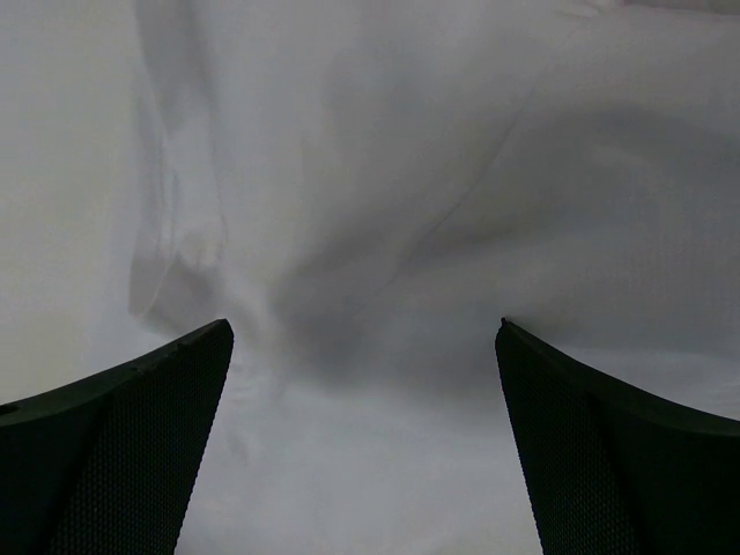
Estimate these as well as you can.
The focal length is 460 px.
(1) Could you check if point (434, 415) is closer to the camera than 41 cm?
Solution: yes
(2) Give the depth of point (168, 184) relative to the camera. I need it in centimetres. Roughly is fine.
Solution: 17
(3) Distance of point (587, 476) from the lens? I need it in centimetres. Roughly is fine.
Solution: 8
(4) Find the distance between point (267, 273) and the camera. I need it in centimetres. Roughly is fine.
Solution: 17
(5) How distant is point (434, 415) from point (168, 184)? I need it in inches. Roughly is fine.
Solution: 5
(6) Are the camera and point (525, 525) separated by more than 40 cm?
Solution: no
